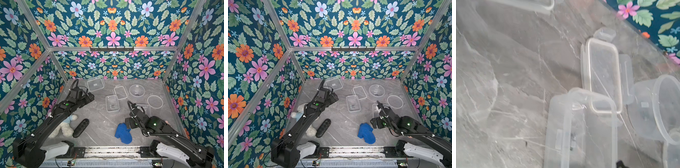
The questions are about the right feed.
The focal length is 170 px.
Report the point-to-point distance between point column 475, row 107 and the rectangular box located at column 580, row 152. Use centimeters. No need to be exact. Just the number.
23
i need the depth for the rectangular box located at column 580, row 152
Use centimeters. No need to be exact. Just the number.
37
What's the front-to-back distance from point column 645, row 157 to point column 640, row 18, relative to the camera (centimeters)? No need to be exact. Just the number.
8
What depth would a depth sensor at the camera report for point column 475, row 107 (centimeters)? No need to be exact. Just the number.
25
How far from the camera would you say point column 563, row 7 is (centimeters)? No need to be exact. Just the number.
40
Point column 620, row 82 further away than point column 496, row 118? (yes/no)
yes
I want to know how far point column 627, row 156 is from the camera. Use centimeters. No need to be exact. Just the number.
46
Next, the distance between point column 640, row 18 and point column 563, row 7. Use centimeters. No need to be exact. Just the number.
30
